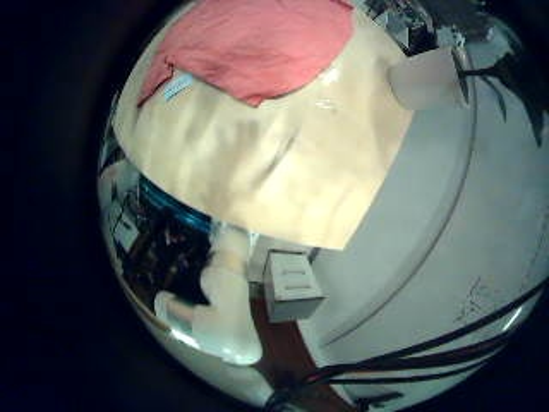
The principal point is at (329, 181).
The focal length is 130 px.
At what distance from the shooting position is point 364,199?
1.294ft

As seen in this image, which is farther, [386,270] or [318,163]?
[386,270]

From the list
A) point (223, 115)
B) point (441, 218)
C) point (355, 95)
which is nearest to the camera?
point (223, 115)

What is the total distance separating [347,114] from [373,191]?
0.244 metres

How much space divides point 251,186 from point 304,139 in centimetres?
15.4

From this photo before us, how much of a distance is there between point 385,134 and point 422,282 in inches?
28.73

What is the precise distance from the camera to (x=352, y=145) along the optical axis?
32.4cm

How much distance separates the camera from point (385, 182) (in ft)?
2.858

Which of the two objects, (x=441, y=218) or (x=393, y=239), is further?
(x=393, y=239)

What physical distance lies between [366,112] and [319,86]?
0.139 m

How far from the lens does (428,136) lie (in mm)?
701

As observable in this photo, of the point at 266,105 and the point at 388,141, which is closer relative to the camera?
the point at 266,105

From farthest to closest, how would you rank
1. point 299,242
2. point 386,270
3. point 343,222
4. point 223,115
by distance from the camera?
point 386,270 → point 343,222 → point 299,242 → point 223,115

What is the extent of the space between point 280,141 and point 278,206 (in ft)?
0.489

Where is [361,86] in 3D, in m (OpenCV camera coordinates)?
(0.083, -0.250, 0.286)

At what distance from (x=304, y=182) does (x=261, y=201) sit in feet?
0.356

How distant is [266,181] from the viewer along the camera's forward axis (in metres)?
0.263

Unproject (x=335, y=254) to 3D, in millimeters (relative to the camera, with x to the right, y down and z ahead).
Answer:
(48, 605, 971)

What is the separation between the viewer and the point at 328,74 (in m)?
0.247

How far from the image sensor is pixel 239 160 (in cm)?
22.8

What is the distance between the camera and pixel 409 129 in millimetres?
839

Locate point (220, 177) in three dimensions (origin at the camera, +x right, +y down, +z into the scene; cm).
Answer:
(-22.9, -0.8, 21.8)

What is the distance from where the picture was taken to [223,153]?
0.690 ft
